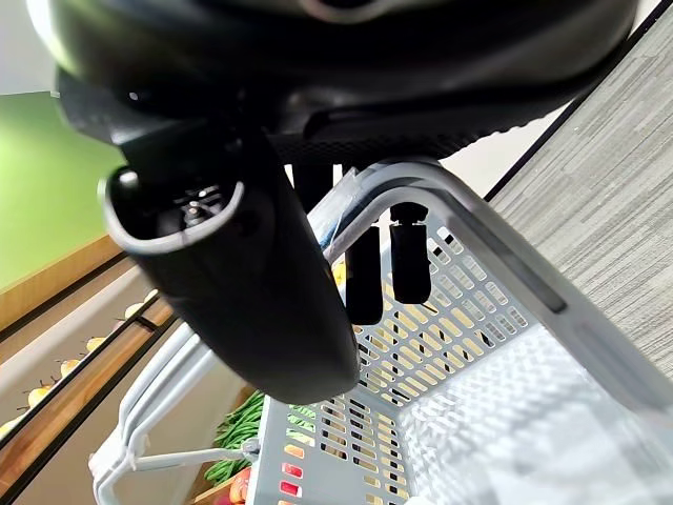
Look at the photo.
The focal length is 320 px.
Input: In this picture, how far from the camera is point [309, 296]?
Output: Estimated at 2.6 inches.
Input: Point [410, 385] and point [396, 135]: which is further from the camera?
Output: Point [410, 385] is further.
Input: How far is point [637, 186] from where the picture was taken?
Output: Approximately 39.6 inches.
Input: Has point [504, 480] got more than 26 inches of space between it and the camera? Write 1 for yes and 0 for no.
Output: 0
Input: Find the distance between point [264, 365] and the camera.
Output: That's 3.0 inches.
